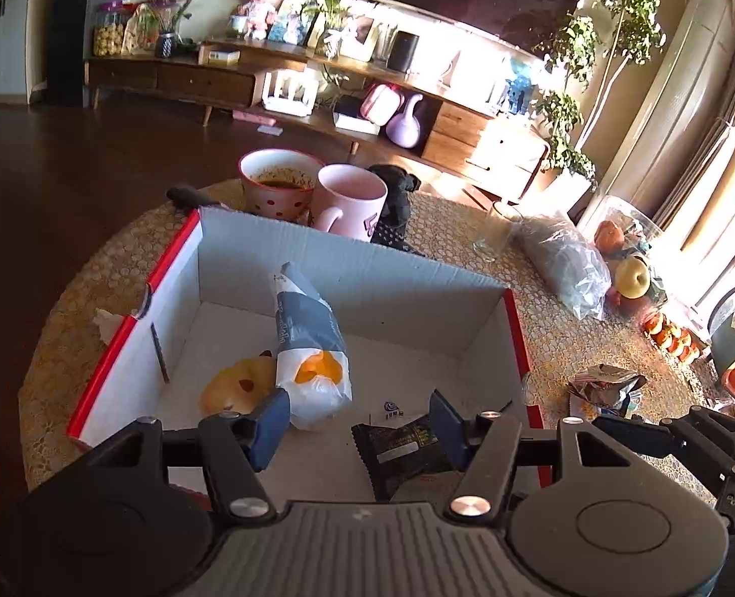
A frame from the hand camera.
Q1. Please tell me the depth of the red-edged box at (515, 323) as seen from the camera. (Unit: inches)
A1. 11.5 inches from the camera.

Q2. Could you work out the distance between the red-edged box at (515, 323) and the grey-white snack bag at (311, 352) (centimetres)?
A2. About 16.5 centimetres apart.

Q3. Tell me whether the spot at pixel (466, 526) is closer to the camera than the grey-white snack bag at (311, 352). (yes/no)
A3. Yes.

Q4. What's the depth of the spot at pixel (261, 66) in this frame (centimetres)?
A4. The camera is 152.8 centimetres from the spot at pixel (261, 66).

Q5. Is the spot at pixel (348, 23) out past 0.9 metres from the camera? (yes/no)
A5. Yes.

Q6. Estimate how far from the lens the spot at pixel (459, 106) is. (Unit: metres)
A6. I'd say 1.434 metres.

